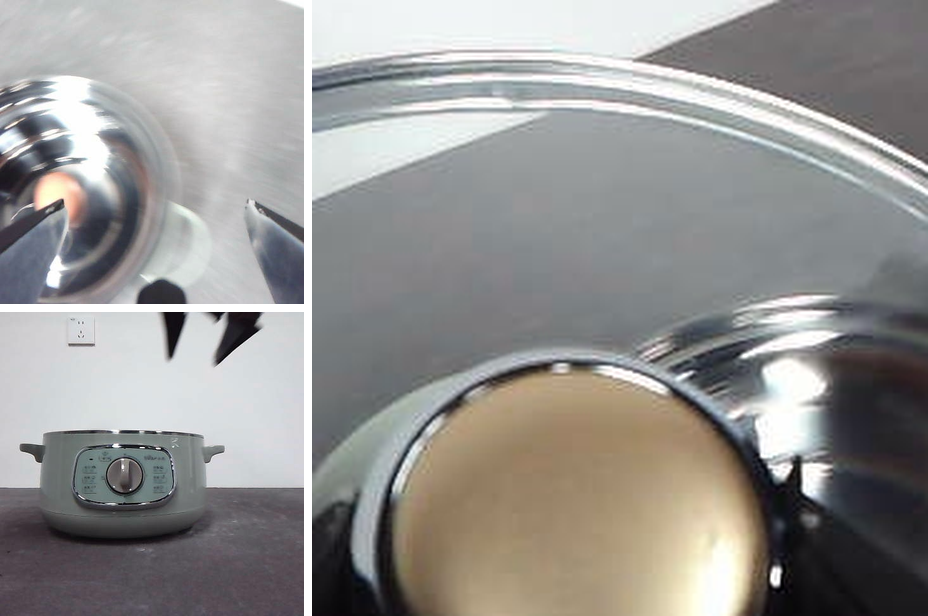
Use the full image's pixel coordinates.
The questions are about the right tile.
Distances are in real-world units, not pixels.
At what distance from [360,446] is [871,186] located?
0.113 m

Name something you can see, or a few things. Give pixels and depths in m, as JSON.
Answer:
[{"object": "round knob", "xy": [578, 552], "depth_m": 0.108}]

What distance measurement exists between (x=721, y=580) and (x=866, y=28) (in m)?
0.822

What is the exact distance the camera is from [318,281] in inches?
25.42

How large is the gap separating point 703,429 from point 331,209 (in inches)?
22.24

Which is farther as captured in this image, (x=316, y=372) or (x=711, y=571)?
(x=316, y=372)

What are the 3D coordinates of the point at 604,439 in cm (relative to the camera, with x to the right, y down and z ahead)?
(-0.2, 1.3, 11.4)

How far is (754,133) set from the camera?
0.213 meters

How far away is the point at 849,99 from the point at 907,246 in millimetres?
631

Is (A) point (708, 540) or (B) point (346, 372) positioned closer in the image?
(A) point (708, 540)

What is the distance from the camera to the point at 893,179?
0.689ft

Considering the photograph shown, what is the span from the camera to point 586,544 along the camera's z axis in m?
0.108

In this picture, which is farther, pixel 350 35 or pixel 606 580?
pixel 350 35

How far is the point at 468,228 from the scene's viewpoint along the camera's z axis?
61.7cm

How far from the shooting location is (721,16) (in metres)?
0.861

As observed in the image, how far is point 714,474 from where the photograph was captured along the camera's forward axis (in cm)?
11.4

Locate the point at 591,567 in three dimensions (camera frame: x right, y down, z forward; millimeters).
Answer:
(-3, 24, 107)

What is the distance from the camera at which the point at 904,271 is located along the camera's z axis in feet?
0.685
